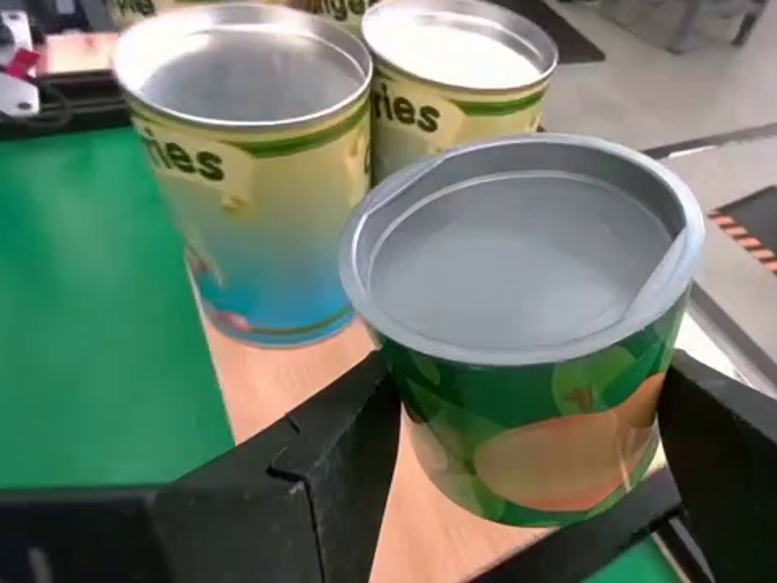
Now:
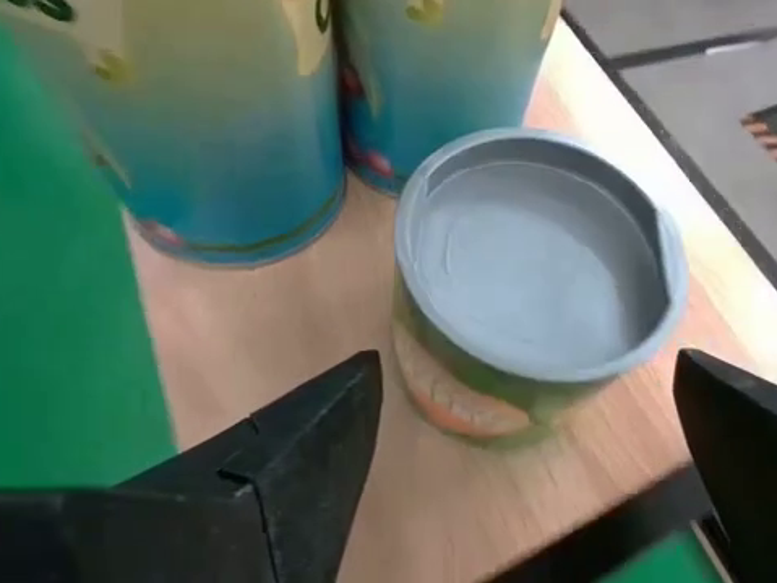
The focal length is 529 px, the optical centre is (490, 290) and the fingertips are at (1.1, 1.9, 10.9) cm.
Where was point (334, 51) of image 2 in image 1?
[370, 186]
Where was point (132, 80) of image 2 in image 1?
[249, 213]
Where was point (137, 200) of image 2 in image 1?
[226, 296]
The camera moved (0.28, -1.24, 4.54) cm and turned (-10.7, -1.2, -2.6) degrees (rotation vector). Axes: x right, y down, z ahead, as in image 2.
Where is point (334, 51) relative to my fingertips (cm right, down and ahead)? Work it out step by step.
Match in image 1: (370, 186)
Lens distortion: small
Without the rotation = (370, 186) rotated by (10.7, 1.2, 2.6) degrees = (382, 73)
Shift in x = 382 - 334 = 48 px
Pixels from centre = 382 - 490 = -108 px
Depth = (focal length * move right - pixels from centre * move ahead) / shift = (529 * 0.28 - (-108) * 4.54) / 48 = (148.12 - (-490.32)) / 48 = 638.44 / 48 = 13.3 cm
Right of the camera = (x - centre x) * depth / focal length = (334 - 490) * 13.3 / 529 = -3.9 cm
Down from the camera = (y - centre y) * depth / focal length = (51 - 290) * 13.3 / 529 = -6.0 cm
From the fingertips = (right, down, depth) - fingertips = (-3.9, -6.0, 13.3) - (1.1, 1.9, 10.9) = (-5.0, -7.9, 2.4) cm
Would the fingertips close on that exact spot? no
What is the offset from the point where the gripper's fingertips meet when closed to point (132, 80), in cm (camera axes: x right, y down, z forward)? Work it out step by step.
Match in image 1: (249, 213)
Lens distortion: small
Without the rotation = (249, 213) rotated by (10.7, 1.2, 2.6) degrees = (257, 98)
Shift in x = 257 - 132 = 125 px
Pixels from centre = 257 - 490 = -233 px
Depth = (focal length * move right - pixels from centre * move ahead) / shift = (529 * 0.28 - (-233) * 4.54) / 125 = (148.12 - (-1057.82)) / 125 = 1205.94 / 125 = 9.6 cm
Right of the camera ≈ -6.6 cm
Down from the camera ≈ -3.9 cm
From the fingertips = (right, down, depth) - fingertips = (-6.6, -3.9, 9.6) - (1.1, 1.9, 10.9) = (-7.7, -5.8, -1.3) cm
Would the fingertips close on that exact spot? no
